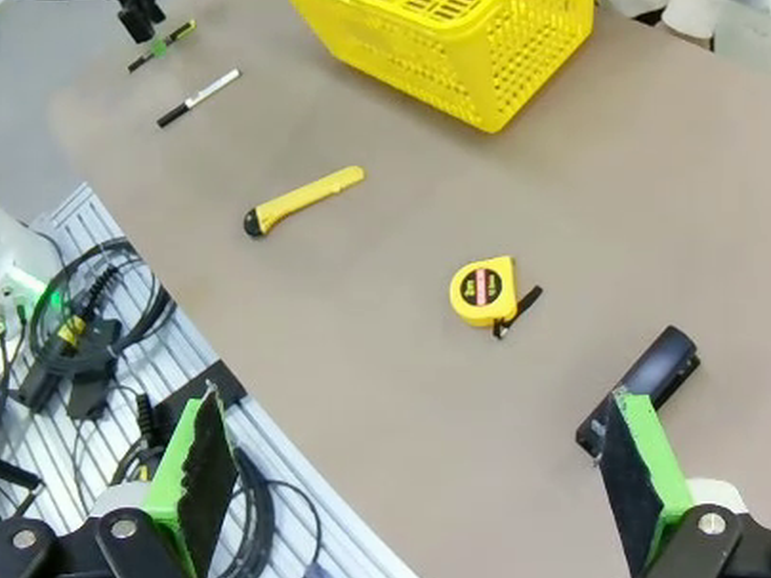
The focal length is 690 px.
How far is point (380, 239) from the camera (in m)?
0.70
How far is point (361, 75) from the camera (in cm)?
85.7
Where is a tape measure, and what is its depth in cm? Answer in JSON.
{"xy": [483, 285], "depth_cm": 61.3}
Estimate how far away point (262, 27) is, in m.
0.99
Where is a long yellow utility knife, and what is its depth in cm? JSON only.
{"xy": [260, 220], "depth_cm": 74.6}
